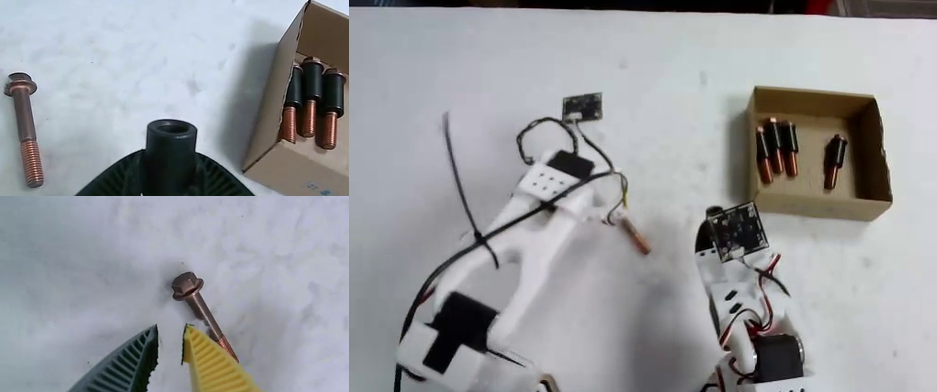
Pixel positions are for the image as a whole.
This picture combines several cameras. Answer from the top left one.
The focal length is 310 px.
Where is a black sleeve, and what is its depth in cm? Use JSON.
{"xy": [166, 151], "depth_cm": 11.5}
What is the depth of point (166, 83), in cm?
24.2
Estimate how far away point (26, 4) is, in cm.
26.4
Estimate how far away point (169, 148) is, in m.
0.115
